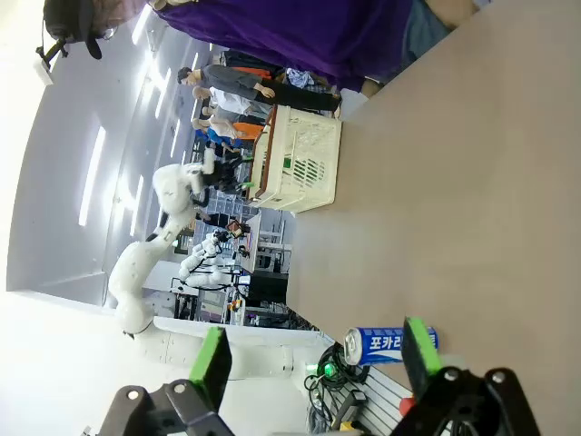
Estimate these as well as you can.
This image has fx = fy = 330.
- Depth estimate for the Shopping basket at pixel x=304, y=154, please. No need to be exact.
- The depth is 88 cm.
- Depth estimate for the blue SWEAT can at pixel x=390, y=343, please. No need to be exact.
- The depth is 39 cm.
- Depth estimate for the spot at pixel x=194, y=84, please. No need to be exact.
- The depth is 314 cm.
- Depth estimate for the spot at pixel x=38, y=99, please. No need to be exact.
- The depth is 182 cm.
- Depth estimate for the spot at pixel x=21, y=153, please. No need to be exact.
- The depth is 176 cm.
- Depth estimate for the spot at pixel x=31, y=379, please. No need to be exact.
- The depth is 162 cm.
